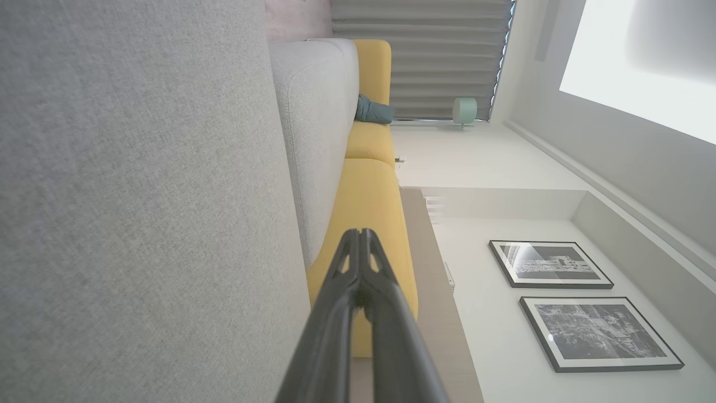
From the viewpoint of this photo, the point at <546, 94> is 10 ft away.
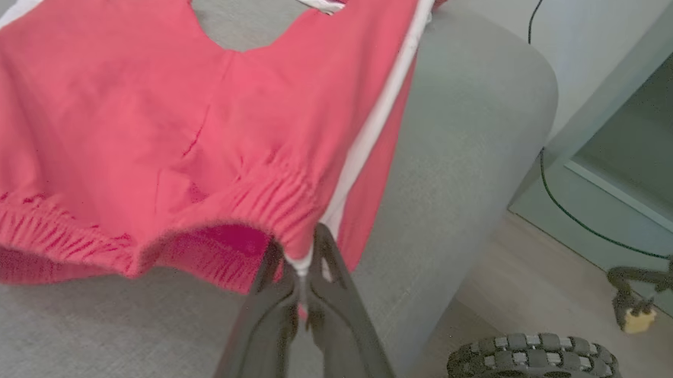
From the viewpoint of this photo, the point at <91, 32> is 1 ft away.
